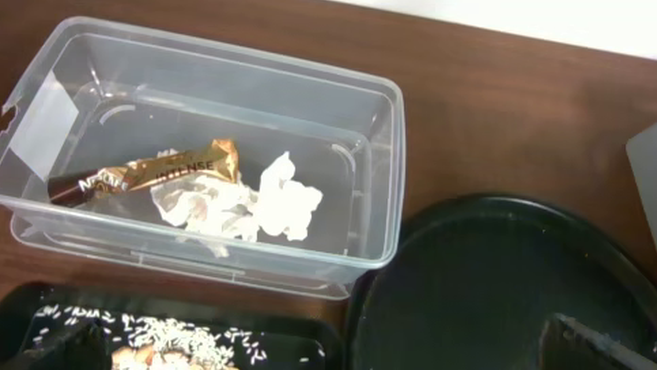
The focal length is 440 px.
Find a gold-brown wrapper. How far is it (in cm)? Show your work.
Position in the image: (212, 161)
Opposite edges: (48, 187), (237, 158)
Apparent span = sqrt((237 - 48)**2 + (187 - 158)**2) = 191 px
Physical span ~ 16.5 cm
Depth = focal length * physical span / apparent span = 440 * 16.5 / 191 = 38.0 cm
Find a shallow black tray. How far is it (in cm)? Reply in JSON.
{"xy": [291, 338], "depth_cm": 39.3}
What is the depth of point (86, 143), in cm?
44.5
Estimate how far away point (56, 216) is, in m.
0.32
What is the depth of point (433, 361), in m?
0.41
